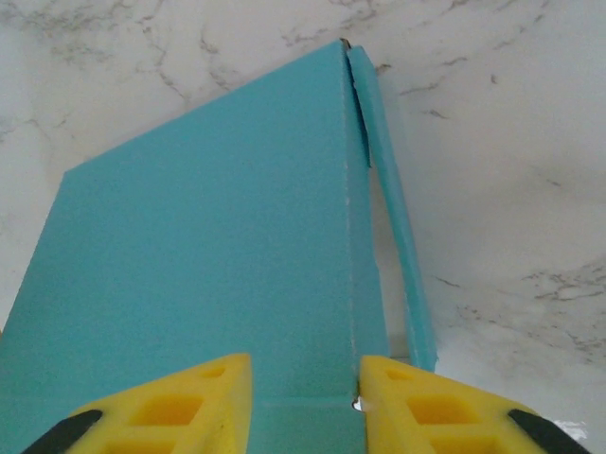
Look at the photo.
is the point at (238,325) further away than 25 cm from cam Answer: nope
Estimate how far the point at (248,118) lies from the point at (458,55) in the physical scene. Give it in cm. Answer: 9
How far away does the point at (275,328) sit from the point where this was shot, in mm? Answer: 116
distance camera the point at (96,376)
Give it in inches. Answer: 6
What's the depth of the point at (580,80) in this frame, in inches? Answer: 5
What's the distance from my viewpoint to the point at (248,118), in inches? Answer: 6
